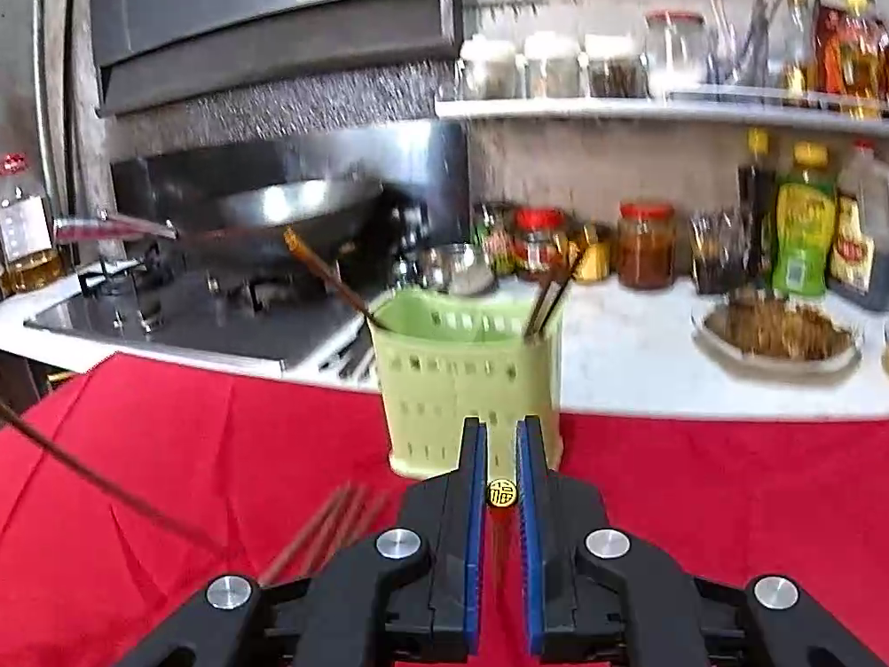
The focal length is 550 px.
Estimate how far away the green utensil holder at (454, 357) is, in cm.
42.3
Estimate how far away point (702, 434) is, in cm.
46.9
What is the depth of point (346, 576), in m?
0.067
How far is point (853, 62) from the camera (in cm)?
61.4
